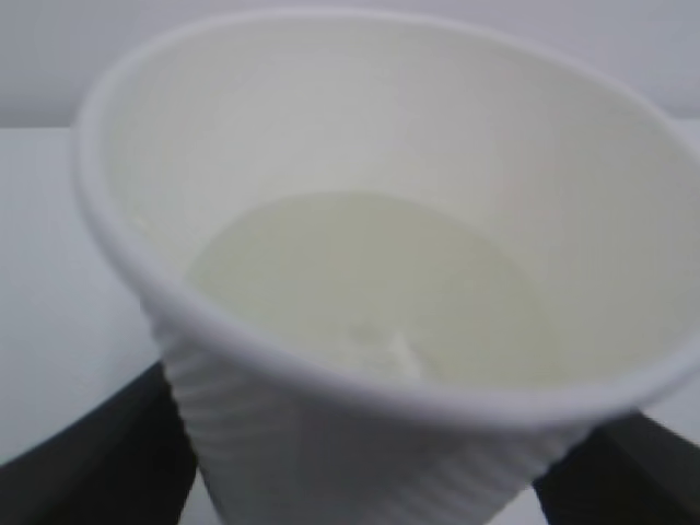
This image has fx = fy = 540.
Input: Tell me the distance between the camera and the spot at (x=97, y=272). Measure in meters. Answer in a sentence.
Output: The depth of the spot at (x=97, y=272) is 0.204 m.
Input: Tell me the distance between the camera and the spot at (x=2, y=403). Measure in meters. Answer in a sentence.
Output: The depth of the spot at (x=2, y=403) is 0.159 m.
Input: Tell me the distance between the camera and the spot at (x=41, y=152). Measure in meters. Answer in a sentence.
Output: The depth of the spot at (x=41, y=152) is 0.258 m.
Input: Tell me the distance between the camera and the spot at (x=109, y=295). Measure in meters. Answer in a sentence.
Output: The depth of the spot at (x=109, y=295) is 0.196 m.
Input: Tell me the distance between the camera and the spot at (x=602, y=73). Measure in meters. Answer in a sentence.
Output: The depth of the spot at (x=602, y=73) is 0.367 m.
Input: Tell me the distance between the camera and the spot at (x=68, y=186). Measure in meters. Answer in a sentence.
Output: The depth of the spot at (x=68, y=186) is 0.241 m.
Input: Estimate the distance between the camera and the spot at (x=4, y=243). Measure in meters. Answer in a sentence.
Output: Looking through the camera, the spot at (x=4, y=243) is about 0.209 m away.
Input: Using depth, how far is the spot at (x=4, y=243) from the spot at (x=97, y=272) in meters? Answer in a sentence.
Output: Measured point to point, the spot at (x=4, y=243) and the spot at (x=97, y=272) are 0.040 m apart.
